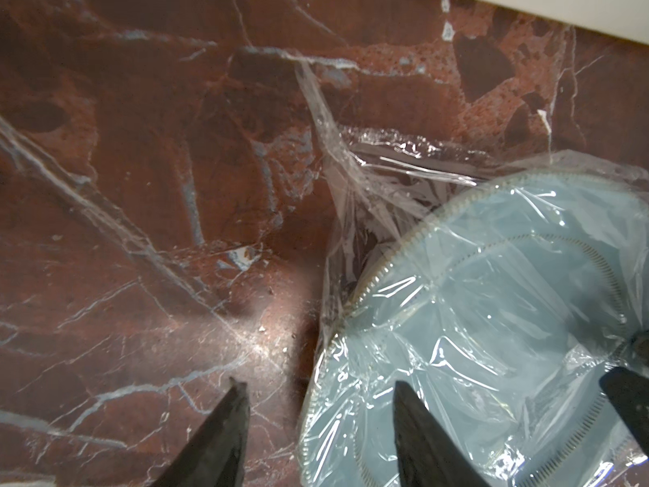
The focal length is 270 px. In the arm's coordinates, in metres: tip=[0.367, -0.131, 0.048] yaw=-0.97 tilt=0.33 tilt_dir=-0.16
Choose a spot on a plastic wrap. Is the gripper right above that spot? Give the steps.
Plastic wrap: at (499, 272)
Going straight down, the gripper lands at: (303, 337)
Offset right in the picture: about 0.094 m
Offset up in the picture: about 0.028 m
Picture right, in the arm's axes = (cos(yaw), sin(yaw)) = (cos(-0.97), sin(-0.97)) = (0.565, -0.825)
Picture up, in the arm's axes = (-sin(yaw), cos(yaw)) = (0.825, 0.565)
Move = offset right * picture right + offset up * picture up = 0.094 * (0.565, -0.825) + 0.028 * (0.825, 0.565) = (0.076, -0.062) m
New position = tip + move = (0.367, -0.131) + (0.076, -0.062) = (0.443, -0.193) m
Distance to move = sqrt(0.076^2 + (-0.062)^2) = 0.098 m
Lined up (within 0.02 m)? 0.098 >= 0.02, so no
